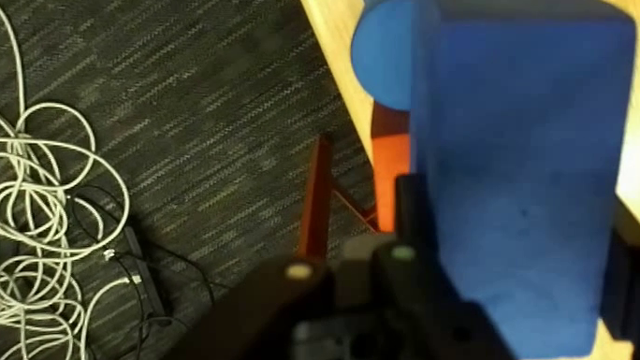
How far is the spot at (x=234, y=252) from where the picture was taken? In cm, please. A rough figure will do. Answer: 165
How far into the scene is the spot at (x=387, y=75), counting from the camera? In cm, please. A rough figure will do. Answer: 22
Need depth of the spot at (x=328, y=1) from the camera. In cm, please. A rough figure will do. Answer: 40
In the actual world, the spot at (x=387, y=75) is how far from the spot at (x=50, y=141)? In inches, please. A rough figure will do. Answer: 57
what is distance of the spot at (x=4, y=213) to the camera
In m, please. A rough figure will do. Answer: 1.62
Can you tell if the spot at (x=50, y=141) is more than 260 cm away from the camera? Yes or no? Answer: No.
